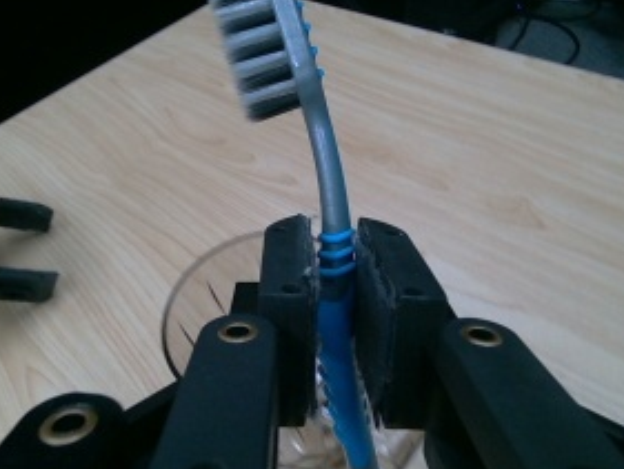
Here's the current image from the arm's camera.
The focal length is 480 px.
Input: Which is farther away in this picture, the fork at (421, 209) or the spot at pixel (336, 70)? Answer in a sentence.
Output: This image doesn't seem to have a fork in it.
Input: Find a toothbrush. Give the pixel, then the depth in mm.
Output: (327, 176), 92 millimetres
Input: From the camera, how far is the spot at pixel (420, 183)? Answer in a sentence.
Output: The camera is 352 millimetres from the spot at pixel (420, 183).
